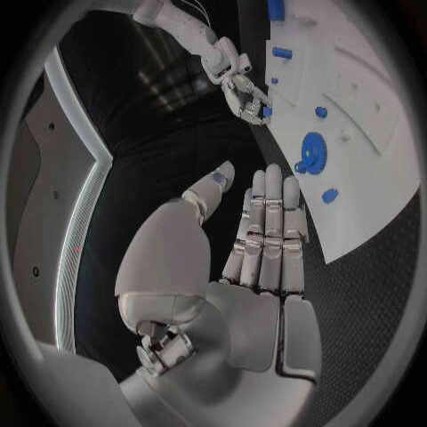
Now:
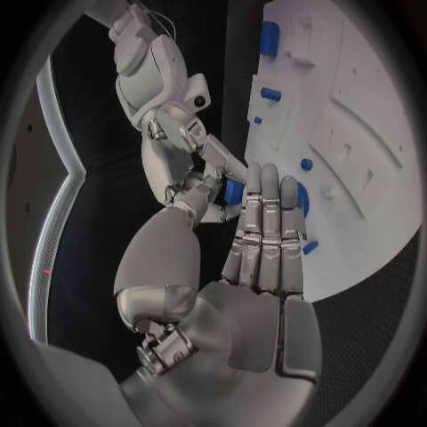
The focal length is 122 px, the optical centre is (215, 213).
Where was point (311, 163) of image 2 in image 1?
[326, 110]
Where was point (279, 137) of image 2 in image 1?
[295, 93]
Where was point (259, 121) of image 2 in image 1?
[275, 81]
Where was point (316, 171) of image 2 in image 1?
[330, 116]
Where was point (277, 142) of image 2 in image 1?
[294, 98]
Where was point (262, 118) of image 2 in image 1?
[278, 78]
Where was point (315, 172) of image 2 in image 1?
[330, 118]
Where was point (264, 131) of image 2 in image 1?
[281, 90]
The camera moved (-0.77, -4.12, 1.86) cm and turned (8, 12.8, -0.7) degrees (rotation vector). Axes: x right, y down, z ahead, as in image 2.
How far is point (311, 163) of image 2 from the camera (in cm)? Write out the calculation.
Match in image 1: (326, 110)
Lens distortion: too large to triangulate
Estimated depth ≈ 13.8 cm
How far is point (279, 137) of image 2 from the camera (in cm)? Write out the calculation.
Match in image 1: (295, 93)
Lens distortion: too large to triangulate
Estimated depth ≈ 19.2 cm
